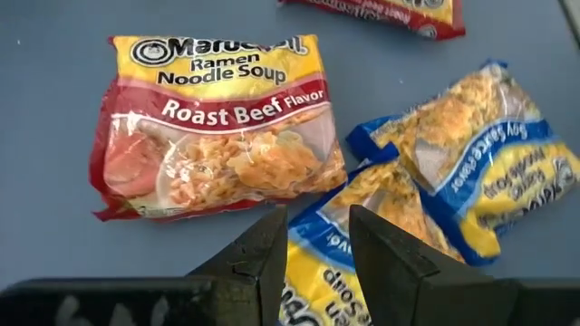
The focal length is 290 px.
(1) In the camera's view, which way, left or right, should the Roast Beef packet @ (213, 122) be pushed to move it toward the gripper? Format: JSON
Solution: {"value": "right"}
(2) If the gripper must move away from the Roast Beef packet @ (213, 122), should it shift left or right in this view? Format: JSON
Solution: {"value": "right"}
